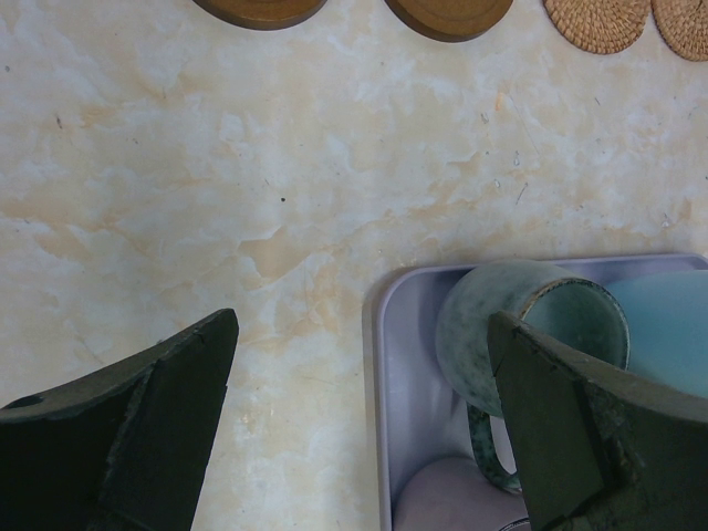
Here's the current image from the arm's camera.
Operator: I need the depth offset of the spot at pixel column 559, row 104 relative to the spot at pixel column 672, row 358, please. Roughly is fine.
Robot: 8 centimetres
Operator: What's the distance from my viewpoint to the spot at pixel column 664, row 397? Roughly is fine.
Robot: 7 centimetres
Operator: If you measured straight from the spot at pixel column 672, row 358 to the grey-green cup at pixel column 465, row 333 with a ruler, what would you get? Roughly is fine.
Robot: 13 centimetres
